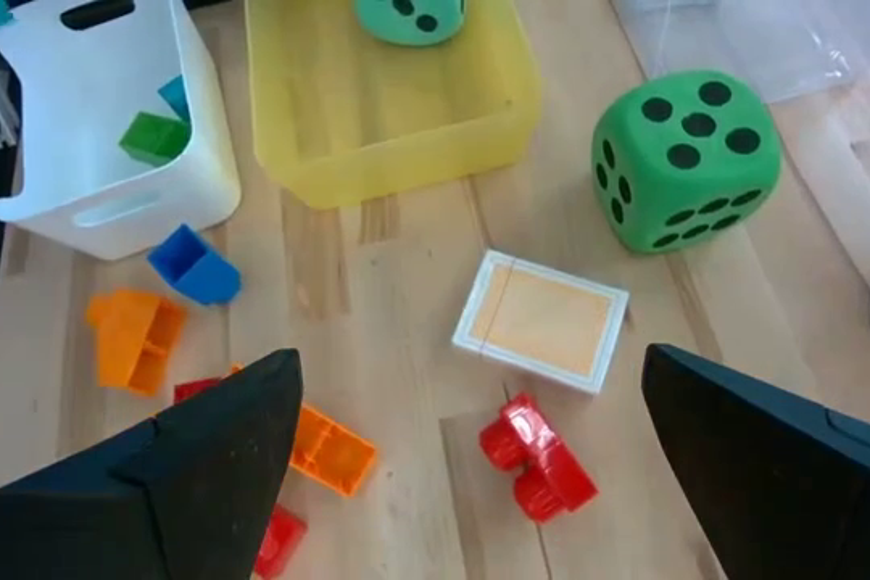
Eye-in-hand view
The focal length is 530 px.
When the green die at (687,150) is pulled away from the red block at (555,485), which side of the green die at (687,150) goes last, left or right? left
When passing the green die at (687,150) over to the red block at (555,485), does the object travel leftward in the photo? yes
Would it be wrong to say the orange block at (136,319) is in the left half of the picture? no
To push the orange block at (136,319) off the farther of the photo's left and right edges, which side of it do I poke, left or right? left
